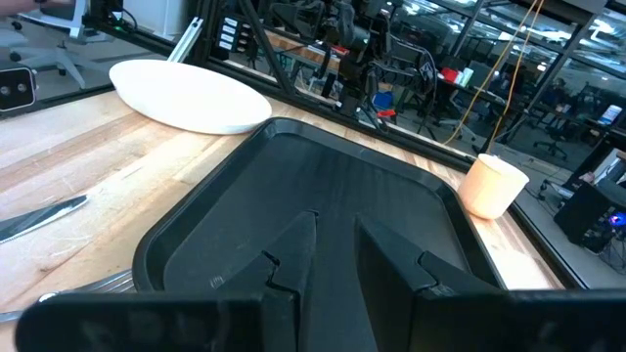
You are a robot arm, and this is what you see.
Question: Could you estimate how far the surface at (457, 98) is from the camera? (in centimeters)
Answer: 316 cm

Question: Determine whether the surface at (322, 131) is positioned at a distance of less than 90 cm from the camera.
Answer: Yes

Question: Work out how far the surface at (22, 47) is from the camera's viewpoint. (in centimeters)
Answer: 201 cm

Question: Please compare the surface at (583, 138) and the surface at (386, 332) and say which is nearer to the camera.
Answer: The surface at (386, 332)

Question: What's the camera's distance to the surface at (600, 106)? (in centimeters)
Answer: 323 cm

